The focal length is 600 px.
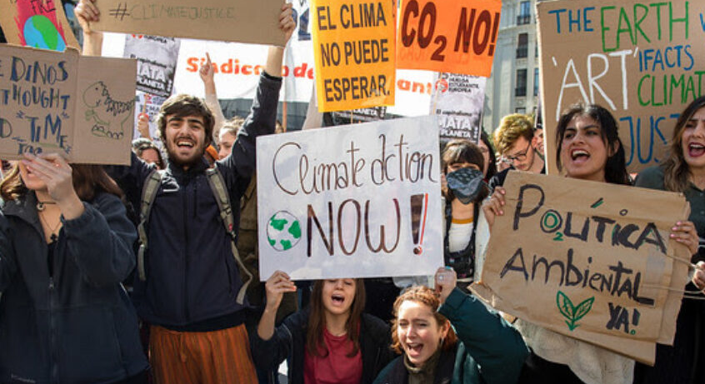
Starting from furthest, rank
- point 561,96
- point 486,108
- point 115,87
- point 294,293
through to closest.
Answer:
point 486,108 → point 294,293 → point 561,96 → point 115,87

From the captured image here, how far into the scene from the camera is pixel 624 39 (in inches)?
123

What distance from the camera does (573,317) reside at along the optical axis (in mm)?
2094

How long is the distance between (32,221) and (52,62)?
625 millimetres

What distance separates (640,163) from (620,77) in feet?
1.51

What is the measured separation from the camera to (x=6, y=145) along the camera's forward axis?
229cm

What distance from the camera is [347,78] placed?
403 cm

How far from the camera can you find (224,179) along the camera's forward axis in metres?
2.89

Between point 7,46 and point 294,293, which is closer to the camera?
point 7,46

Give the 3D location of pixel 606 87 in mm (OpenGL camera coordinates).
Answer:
(1310, 538, -3114)

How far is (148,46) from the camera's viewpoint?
18.0ft

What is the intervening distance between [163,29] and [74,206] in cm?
104

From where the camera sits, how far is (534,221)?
2.18 meters

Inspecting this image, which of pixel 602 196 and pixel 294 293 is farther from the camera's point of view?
pixel 294 293

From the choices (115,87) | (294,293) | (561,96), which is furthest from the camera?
(294,293)

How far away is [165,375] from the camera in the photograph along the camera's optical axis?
9.15ft

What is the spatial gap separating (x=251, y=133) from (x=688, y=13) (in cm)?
227

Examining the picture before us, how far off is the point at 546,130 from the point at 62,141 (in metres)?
2.21

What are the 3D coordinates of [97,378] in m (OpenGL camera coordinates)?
(-0.99, -0.72, -2.33)

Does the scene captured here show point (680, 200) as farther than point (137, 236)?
No

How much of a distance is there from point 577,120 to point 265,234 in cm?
141

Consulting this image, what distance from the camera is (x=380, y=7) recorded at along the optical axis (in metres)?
4.04

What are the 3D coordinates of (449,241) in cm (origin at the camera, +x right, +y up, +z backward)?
(55, -28, -341)
